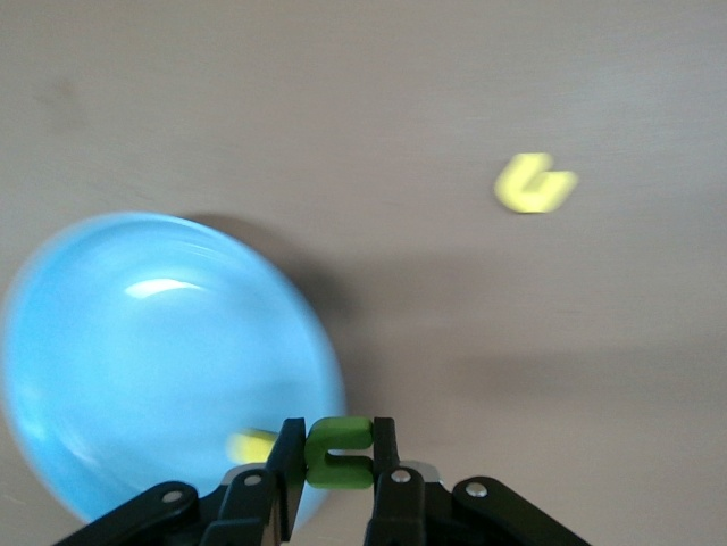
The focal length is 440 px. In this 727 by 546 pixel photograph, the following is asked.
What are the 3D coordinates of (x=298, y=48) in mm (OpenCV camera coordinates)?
(-35, -116, 221)

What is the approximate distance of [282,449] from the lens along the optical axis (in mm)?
135

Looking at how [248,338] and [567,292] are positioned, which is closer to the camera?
[567,292]

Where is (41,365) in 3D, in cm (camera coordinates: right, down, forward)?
(-19.4, 5.2, 26.0)

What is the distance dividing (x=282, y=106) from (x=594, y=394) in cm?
21.9

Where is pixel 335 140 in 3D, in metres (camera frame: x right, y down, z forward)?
(-0.016, -0.070, 0.225)

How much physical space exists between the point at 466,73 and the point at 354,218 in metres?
0.089

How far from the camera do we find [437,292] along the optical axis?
0.753 ft

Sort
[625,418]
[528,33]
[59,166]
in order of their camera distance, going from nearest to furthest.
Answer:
[528,33] < [625,418] < [59,166]

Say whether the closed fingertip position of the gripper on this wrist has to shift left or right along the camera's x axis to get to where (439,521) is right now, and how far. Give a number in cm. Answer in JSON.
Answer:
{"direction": "right", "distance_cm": 2.8}

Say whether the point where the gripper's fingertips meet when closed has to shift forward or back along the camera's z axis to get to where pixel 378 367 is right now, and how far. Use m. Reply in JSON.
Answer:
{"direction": "forward", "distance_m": 0.077}

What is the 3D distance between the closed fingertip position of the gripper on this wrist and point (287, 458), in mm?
37

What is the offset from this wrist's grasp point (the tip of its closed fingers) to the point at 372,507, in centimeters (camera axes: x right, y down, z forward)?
(1.3, 7.2, 9.1)

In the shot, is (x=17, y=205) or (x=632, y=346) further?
(x=17, y=205)

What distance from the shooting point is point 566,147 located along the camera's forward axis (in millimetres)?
209

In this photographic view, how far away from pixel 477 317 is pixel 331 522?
152 millimetres

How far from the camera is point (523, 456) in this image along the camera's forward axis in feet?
0.774

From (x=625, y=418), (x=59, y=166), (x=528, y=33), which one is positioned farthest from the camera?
(x=59, y=166)

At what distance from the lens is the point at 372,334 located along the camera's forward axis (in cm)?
23.9

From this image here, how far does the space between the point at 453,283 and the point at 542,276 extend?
44mm

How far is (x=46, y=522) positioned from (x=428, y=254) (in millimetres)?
317

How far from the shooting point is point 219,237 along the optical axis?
221mm

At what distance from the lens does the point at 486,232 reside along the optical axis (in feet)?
0.725

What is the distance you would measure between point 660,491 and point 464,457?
10.1cm

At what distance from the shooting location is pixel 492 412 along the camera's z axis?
0.770 ft

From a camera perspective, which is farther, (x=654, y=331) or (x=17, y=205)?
(x=17, y=205)

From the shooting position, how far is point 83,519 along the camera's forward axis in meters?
0.259
